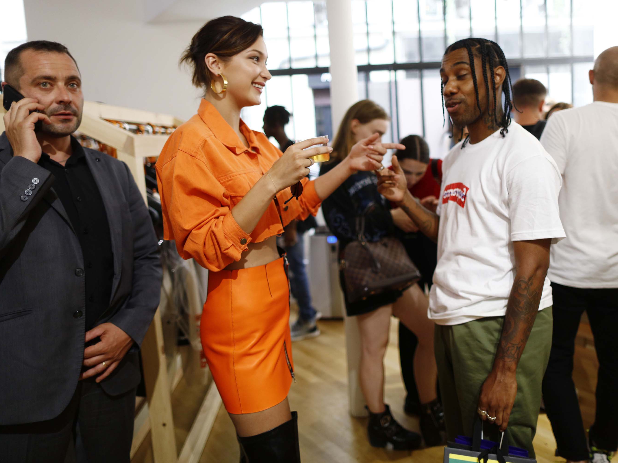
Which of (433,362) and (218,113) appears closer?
(218,113)

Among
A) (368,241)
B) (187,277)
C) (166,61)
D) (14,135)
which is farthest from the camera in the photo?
(166,61)

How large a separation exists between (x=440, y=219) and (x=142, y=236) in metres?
1.10

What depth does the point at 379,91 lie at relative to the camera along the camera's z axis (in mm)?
7635

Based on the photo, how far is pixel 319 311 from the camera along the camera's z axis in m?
4.81

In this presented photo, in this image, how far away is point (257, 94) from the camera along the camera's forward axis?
148 centimetres

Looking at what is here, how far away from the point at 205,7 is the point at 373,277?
400 centimetres

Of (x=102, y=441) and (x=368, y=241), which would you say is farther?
(x=368, y=241)

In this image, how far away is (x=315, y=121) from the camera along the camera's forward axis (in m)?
7.61

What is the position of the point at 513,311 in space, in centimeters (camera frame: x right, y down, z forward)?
(56, 22, 127)

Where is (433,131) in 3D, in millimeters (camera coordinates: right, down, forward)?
(2143, -1731, 8115)

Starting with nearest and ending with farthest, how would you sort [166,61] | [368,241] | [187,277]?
[368,241] → [187,277] → [166,61]

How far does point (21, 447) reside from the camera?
4.51ft

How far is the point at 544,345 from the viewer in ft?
4.56

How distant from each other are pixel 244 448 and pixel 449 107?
1213 millimetres

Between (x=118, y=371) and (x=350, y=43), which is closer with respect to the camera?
(x=118, y=371)

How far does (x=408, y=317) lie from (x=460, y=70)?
1404mm

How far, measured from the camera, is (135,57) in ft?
18.6

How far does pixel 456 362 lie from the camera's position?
1.44m

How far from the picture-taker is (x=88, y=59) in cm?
565

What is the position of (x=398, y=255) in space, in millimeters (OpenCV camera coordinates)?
(443, 120, 2326)

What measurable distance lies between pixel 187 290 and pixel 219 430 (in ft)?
2.74

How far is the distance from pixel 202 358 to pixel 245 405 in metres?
1.42
